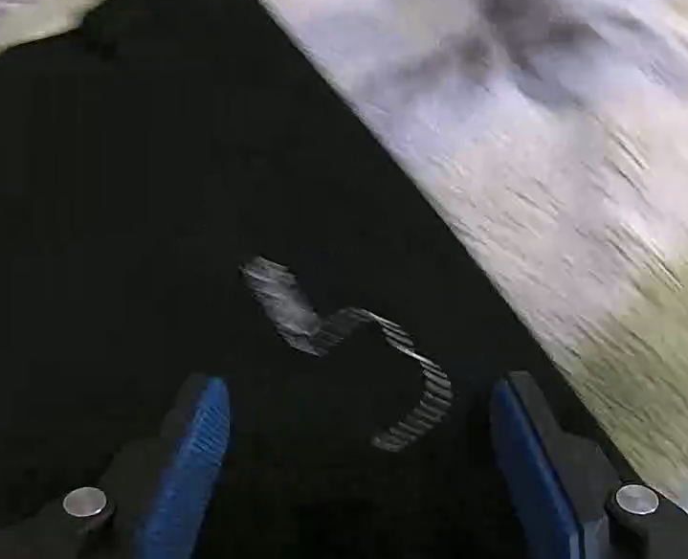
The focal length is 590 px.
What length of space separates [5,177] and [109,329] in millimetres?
129

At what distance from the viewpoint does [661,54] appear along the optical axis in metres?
0.186

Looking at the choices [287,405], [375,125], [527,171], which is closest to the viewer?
[287,405]

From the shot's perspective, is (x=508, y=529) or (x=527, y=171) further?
(x=527, y=171)

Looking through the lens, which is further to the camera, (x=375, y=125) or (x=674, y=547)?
(x=375, y=125)

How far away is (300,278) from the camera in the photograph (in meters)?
0.168

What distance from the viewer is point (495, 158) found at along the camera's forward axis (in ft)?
0.593

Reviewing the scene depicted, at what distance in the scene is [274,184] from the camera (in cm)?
19.4

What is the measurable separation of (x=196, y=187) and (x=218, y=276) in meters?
0.043

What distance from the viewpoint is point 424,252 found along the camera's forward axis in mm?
167

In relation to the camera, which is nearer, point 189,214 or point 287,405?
point 287,405

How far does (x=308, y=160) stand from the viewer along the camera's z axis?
198mm

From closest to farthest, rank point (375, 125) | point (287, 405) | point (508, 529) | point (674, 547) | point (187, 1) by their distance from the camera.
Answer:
1. point (674, 547)
2. point (508, 529)
3. point (287, 405)
4. point (375, 125)
5. point (187, 1)

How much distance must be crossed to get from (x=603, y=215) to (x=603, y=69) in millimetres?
64

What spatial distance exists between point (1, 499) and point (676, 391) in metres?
0.198

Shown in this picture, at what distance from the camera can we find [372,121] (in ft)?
0.678

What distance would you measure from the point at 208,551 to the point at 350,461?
0.139 feet

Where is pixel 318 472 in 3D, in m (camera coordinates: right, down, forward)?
(-0.006, 0.047, 0.137)

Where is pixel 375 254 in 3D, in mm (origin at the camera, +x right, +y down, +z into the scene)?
(9, -7, 169)

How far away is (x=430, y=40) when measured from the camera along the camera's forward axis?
0.227m

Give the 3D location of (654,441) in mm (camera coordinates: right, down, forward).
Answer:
(78, 42, 131)

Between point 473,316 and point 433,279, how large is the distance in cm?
1.5

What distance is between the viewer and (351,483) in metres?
0.134
